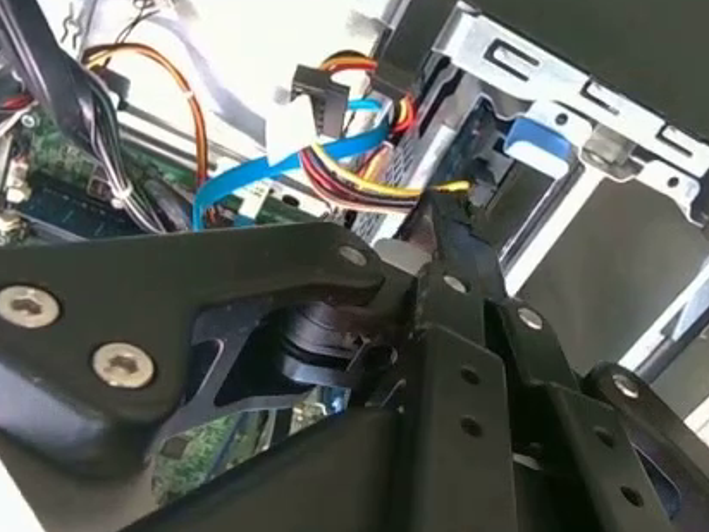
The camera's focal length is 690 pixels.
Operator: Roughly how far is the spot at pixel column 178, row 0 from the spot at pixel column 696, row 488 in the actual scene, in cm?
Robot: 28.8 cm
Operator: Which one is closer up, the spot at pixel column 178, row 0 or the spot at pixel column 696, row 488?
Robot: The spot at pixel column 696, row 488
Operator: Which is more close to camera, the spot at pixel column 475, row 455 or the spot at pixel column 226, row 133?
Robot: The spot at pixel column 475, row 455
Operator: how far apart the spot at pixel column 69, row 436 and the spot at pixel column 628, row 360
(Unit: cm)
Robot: 16.7 cm
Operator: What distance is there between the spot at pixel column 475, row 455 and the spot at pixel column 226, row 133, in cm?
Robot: 28.7 cm
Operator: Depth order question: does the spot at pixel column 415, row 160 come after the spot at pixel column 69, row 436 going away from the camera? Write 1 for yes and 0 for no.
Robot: 1
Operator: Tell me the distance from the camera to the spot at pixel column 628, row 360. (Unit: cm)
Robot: 19.4 cm
